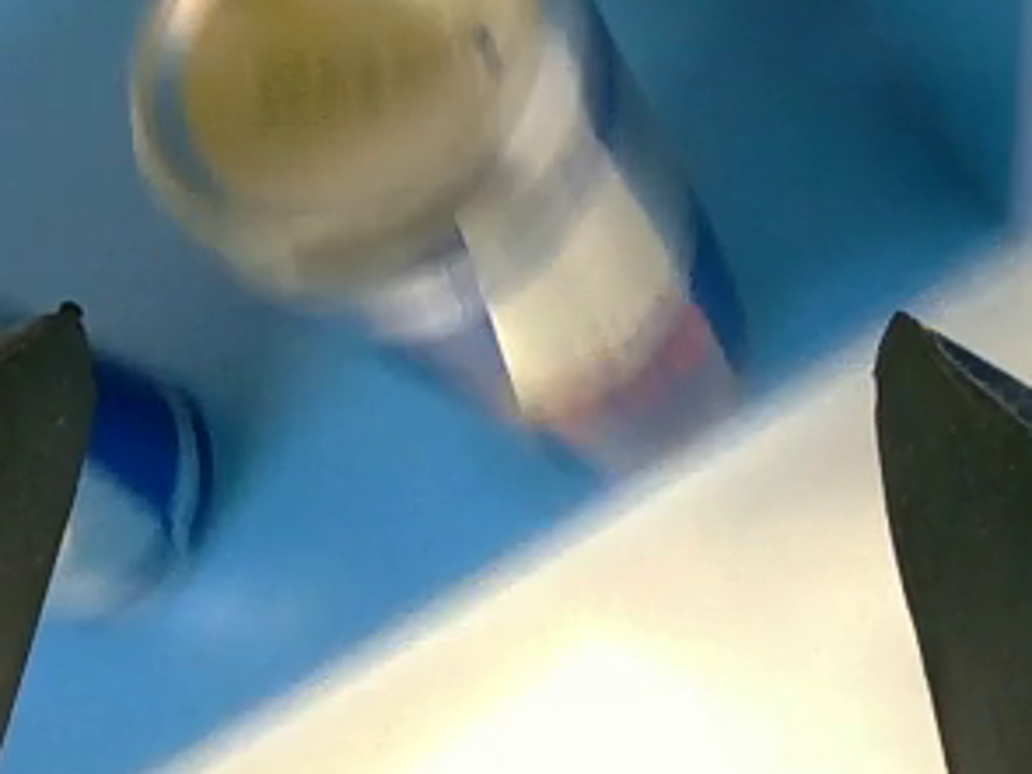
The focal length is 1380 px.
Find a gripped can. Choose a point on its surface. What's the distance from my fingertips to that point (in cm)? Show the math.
Where the fingertips would meet: pixel (476, 357), depth ≈ 14.9 cm
Gripped can: pixel (383, 96), depth ≈ 15.8 cm
Forward = object depth - fingertip depth = 15.8 - 14.9 = 0.9 cm
Right of the fingertips ≈ -1.1 cm
Down from the fingertips ≈ -2.9 cm
Distance = sqrt(forward^2 + right^2 + down^2) = sqrt(0.9^2 + (-1.1)^2 + (-2.9)^2) = 3.2 cm
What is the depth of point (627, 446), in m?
0.245
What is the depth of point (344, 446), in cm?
27.5
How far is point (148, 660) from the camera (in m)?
0.271
